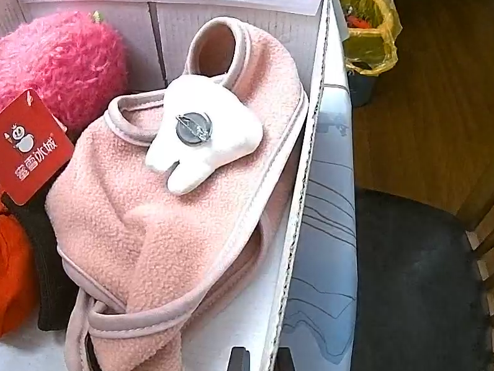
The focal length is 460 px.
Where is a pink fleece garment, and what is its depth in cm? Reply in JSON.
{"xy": [154, 258], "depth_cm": 19.3}
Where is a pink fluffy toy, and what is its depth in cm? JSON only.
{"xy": [68, 56], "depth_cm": 21.2}
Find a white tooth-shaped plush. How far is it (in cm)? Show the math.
Location: (237, 129)
Edge pixels: (154, 169), (235, 96)
Size in the image = √((235 − 154)² + (169 − 96)²) = 109 px
Actual size ≈ 5.4 cm
Distance = focal length × actual size ÷ size in the image = 460 × 5.4 ÷ 109 = 22.8 cm
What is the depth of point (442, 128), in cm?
129.0
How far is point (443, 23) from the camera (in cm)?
156.5
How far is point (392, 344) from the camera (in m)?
0.574
